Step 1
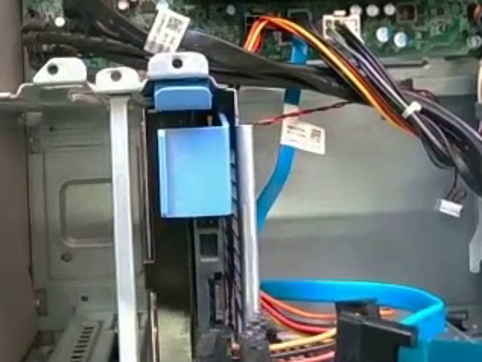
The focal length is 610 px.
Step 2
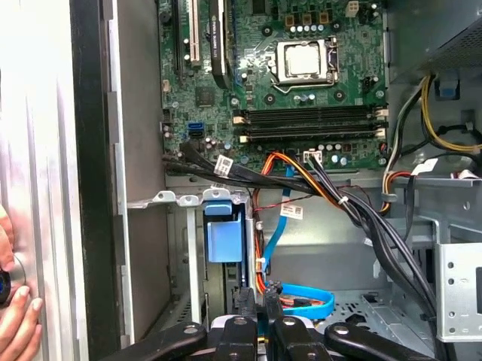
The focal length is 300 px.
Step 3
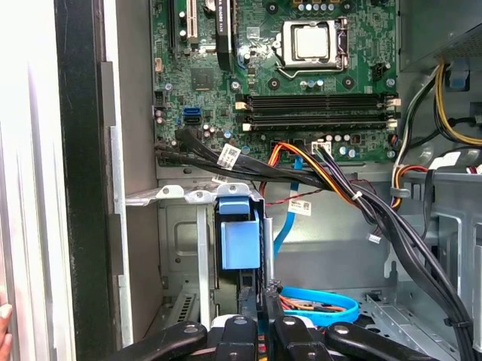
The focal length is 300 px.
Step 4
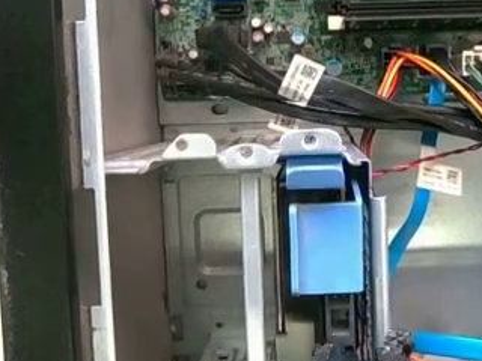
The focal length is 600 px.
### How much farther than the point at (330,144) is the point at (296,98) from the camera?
72 millimetres

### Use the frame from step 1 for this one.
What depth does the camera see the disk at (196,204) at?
177 millimetres

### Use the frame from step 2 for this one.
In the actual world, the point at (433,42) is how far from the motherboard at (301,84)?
123 millimetres

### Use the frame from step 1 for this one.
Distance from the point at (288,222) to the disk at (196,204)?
172 millimetres

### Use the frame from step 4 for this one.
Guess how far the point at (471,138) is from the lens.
254 millimetres

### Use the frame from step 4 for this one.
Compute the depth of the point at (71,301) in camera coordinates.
165 millimetres

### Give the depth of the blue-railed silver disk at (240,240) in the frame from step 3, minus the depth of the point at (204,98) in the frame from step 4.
-150 millimetres

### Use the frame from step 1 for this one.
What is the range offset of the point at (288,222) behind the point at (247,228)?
155 millimetres

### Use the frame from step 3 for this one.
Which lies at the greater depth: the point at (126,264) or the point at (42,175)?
the point at (42,175)

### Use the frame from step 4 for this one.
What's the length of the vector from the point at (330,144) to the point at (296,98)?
76 millimetres

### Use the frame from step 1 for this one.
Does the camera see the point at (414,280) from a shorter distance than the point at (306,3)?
nope

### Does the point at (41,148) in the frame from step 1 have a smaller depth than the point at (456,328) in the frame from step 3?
nope

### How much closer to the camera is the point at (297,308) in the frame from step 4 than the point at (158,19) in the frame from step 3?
113 millimetres

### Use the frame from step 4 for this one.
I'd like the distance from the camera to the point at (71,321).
165 millimetres

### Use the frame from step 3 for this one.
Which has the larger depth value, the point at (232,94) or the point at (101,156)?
the point at (232,94)

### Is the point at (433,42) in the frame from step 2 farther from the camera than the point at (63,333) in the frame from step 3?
nope

